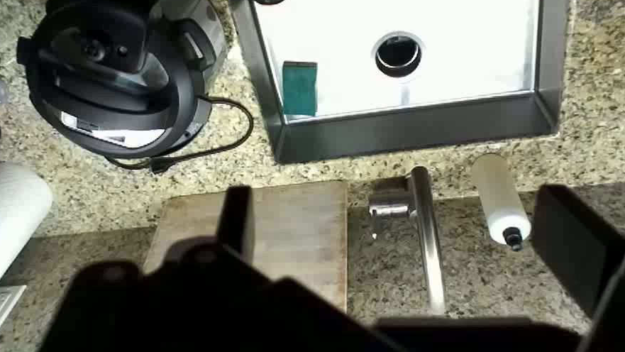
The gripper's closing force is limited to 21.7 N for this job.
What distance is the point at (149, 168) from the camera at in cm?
104
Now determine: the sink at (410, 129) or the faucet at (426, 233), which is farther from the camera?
sink
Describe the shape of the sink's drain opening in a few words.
Round, like a circle
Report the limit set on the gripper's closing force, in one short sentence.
The closing force is limited to 21.7 N.
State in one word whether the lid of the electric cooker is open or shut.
Shut
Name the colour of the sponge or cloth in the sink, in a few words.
Dark teal green
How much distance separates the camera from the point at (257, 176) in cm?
106
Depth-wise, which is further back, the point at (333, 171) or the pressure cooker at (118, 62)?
point at (333, 171)
